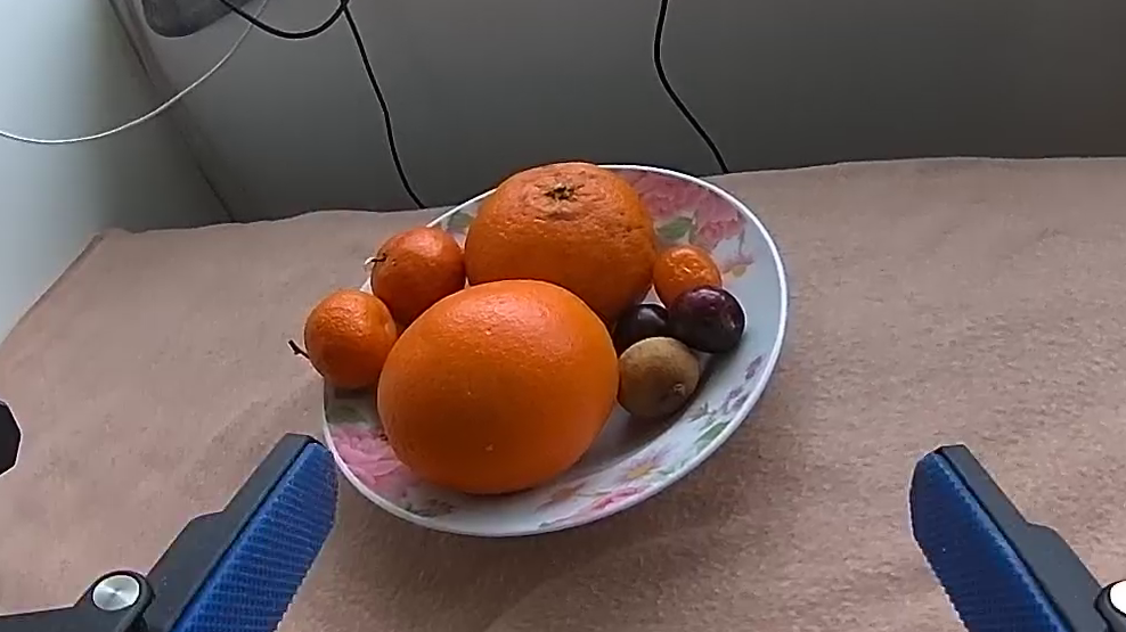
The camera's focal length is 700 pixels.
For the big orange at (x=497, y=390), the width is 7.4 cm.
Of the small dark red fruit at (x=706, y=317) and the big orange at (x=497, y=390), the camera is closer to the big orange.
